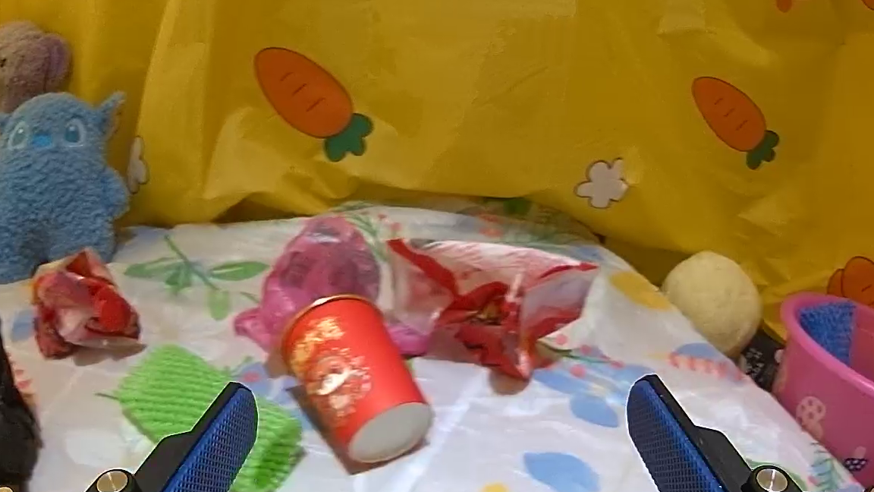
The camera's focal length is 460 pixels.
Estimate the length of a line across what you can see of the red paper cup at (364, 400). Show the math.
Real size: about 10.0 cm
Opposite edges: (312, 303), (396, 459)
Size in pixels = sqrt((396 - 312)^2 + (459 - 303)^2) = 177 px
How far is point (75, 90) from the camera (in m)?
0.422
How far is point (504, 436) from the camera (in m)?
0.269
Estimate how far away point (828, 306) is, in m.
0.352
